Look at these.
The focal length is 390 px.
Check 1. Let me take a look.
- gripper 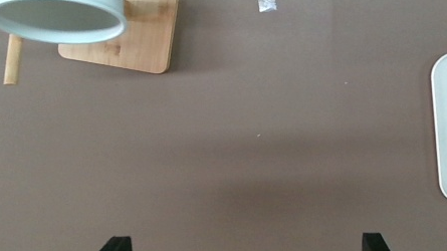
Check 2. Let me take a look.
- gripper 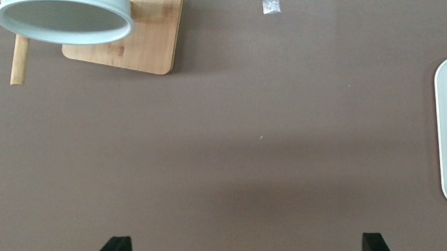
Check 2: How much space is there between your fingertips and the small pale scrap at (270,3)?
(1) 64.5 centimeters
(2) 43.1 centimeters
2
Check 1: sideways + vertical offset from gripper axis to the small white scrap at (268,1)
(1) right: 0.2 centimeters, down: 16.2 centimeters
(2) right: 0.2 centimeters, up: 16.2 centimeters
2
